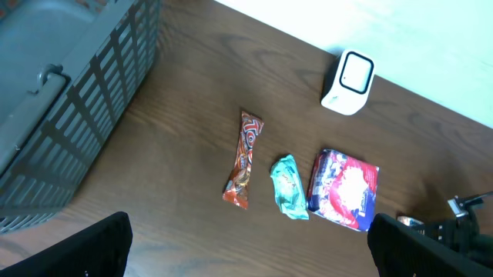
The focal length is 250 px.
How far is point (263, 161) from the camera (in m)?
0.50
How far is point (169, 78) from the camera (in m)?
0.49
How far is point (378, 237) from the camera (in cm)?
9.0
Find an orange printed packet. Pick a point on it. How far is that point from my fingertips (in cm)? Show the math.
Where the fingertips would meet: at (245, 227), depth ≈ 9.5 cm
Orange printed packet: at (235, 195), depth ≈ 44.3 cm
Ahead = object depth − fingertip depth = 44.3 − 9.5 = 34.8 cm
Right of the fingertips ≈ -2.1 cm
Down from the fingertips ≈ 6.8 cm
Total distance = √(ahead² + right² + down²) = √(34.8² + (-2.1)² + 6.8²) = 35.5 cm
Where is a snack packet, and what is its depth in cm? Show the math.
Location: (288, 188)
Edges: (281, 159), (294, 219)
Apparent size = √((294 − 281)² + (219 − 159)²) = 61 px
Real size ≈ 11.2 cm
Distance = focal length × real size / apparent size = 250 × 11.2 / 61 = 45.9 cm
